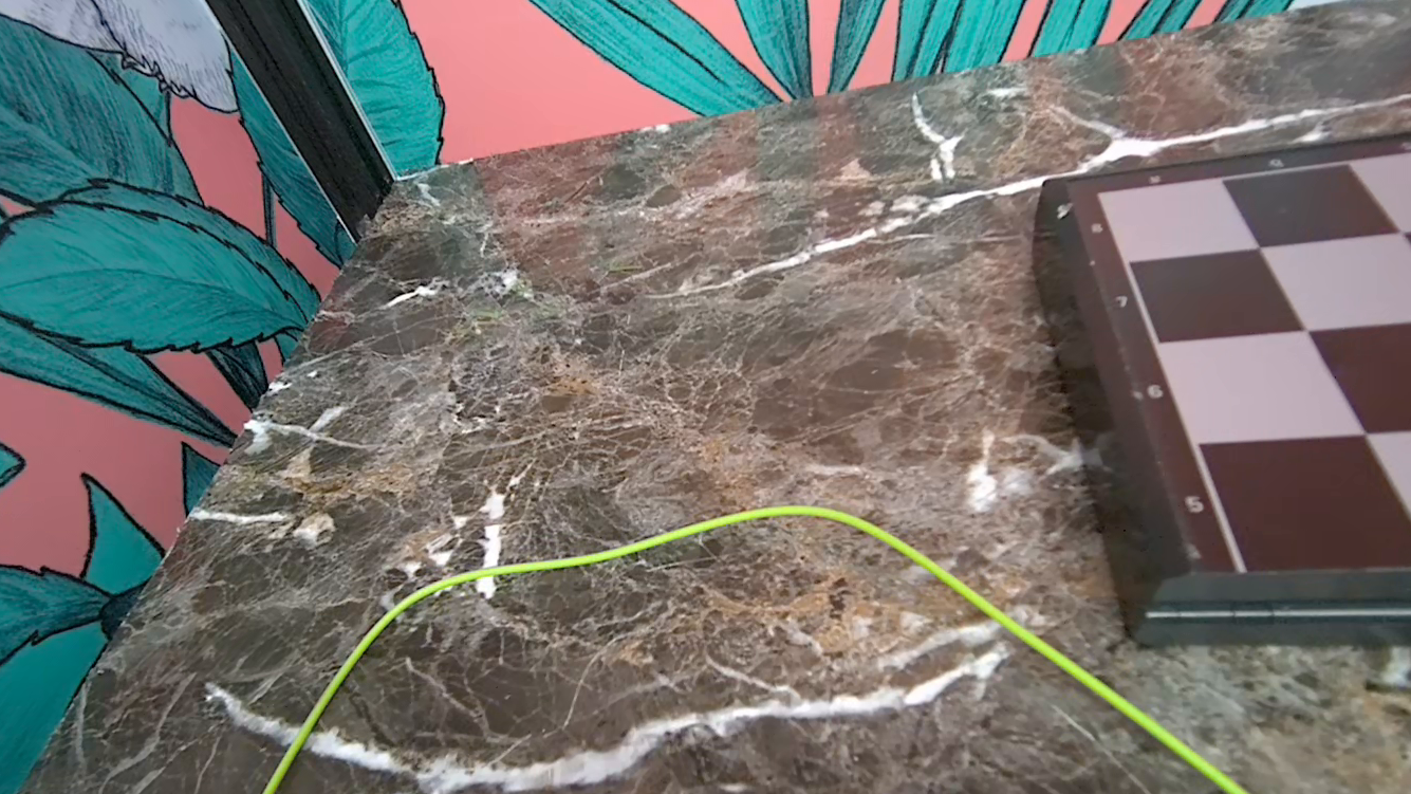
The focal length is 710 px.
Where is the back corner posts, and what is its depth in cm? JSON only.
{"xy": [267, 41], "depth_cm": 36.4}
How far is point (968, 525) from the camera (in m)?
0.19
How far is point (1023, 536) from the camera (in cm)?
18.5
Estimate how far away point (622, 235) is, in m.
0.32
